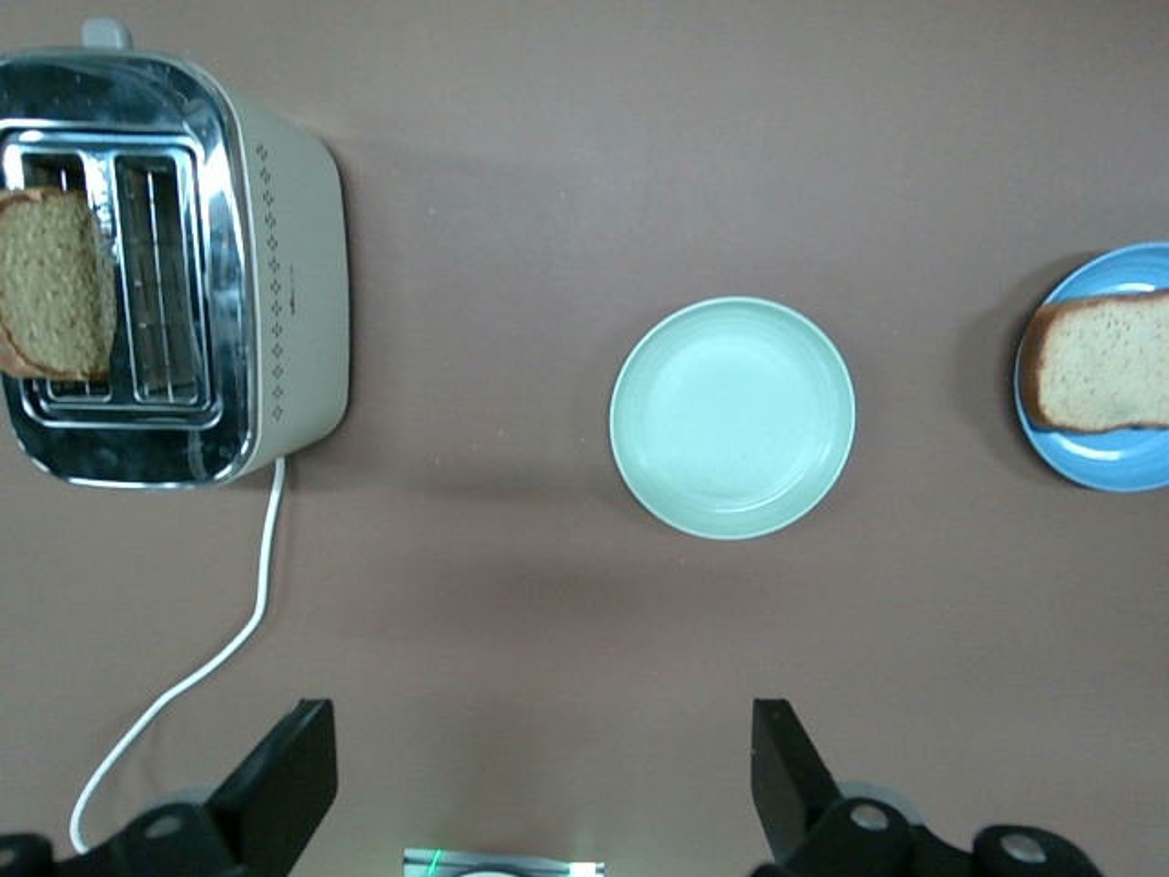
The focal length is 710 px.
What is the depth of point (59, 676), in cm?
65.6
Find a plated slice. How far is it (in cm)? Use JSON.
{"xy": [1105, 362], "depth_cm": 55.3}
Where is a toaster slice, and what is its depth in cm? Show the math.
Location: (55, 282)
Endpoints: (58, 189), (58, 380)
Apparent span = 380 - 189 = 191 px
True span: about 10.8 cm
Depth = focal length * true span / apparent span = 710 * 10.8 / 191 = 40.1 cm
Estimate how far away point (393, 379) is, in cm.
59.8
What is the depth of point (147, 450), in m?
0.424
